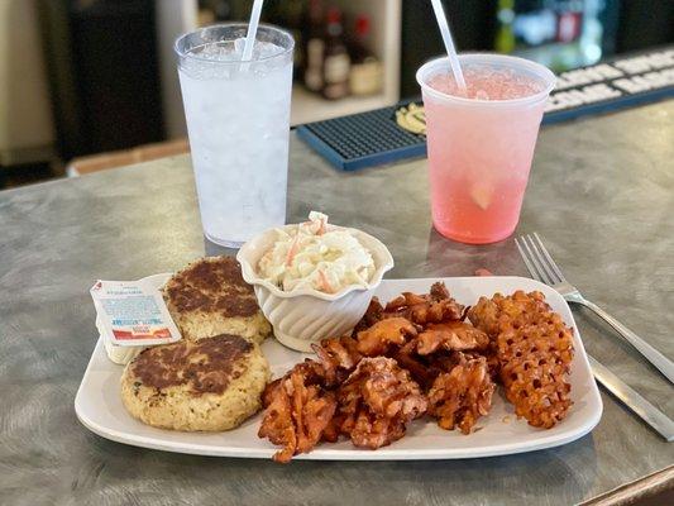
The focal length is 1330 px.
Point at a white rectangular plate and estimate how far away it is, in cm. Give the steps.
Pixel: (409, 447)
Edges: (79, 416), (594, 386)
Span in the image = √((594 - 79)² + (416 - 386)²) = 516 px
True span ≈ 29.0 cm
Depth = focal length · true span / span in the image = 1330 · 29.0 / 516 = 74.7 cm
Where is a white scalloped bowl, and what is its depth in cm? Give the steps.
Pixel: (309, 302)
Edges: (257, 296), (372, 294)
Span in the image = √((372 - 257)² + (296 - 294)²) = 115 px
True span ≈ 7.0 cm
Depth = focal length · true span / span in the image = 1330 · 7.0 / 115 = 81.0 cm
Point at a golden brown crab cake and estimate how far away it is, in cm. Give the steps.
Pixel: (196, 383)
Edges: (122, 394), (268, 375)
Span in the image = √((268 - 122)² + (394 - 375)²) = 147 px
True span ≈ 8.4 cm
Depth = focal length · true span / span in the image = 1330 · 8.4 / 147 = 76.0 cm
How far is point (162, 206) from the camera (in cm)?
102.7
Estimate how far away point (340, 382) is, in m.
0.762
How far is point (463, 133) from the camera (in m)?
0.909
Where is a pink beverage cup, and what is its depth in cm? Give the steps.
Pixel: (482, 148)
Edges: (467, 242), (495, 55)
Span in the image = √((495 - 467)² + (242 - 55)²) = 189 px
True span ≈ 13.2 cm
Depth = focal length · true span / span in the image = 1330 · 13.2 / 189 = 92.9 cm
